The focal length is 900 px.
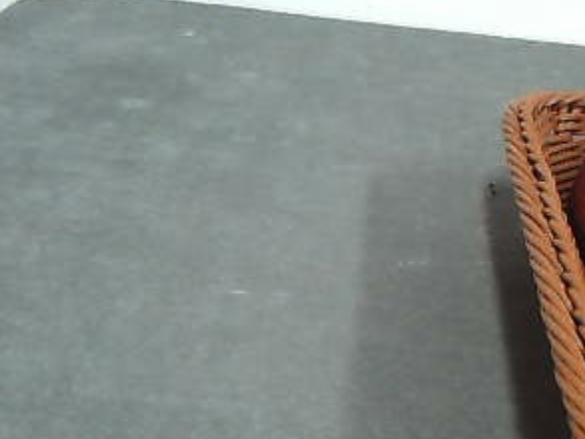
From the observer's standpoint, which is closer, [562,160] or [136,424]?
[136,424]

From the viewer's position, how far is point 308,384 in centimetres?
32.0

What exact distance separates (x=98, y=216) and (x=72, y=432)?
144 mm

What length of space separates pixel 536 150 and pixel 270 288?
0.12 metres

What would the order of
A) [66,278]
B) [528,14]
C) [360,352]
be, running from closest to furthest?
1. [360,352]
2. [66,278]
3. [528,14]

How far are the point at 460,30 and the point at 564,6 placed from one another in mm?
80

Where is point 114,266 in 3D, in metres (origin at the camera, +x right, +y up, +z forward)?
(-0.073, -0.020, 0.384)

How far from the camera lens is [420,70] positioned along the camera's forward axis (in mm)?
626

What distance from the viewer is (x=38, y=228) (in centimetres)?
40.7

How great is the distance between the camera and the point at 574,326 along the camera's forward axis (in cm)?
25.7

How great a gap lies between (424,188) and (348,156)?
0.166ft

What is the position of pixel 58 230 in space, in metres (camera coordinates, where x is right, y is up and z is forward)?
(-0.100, -0.005, 0.407)

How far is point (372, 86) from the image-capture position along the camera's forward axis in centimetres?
59.1

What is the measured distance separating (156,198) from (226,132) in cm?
8.6

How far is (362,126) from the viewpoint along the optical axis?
1.742 ft

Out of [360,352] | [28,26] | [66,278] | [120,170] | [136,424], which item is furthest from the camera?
[28,26]

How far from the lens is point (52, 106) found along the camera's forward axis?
526 mm

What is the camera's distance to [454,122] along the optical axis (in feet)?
1.79

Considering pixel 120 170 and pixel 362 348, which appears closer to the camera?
pixel 362 348

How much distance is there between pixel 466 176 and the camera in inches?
18.81

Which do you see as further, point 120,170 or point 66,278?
point 120,170

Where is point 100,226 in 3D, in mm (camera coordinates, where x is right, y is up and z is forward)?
(-84, -4, 412)
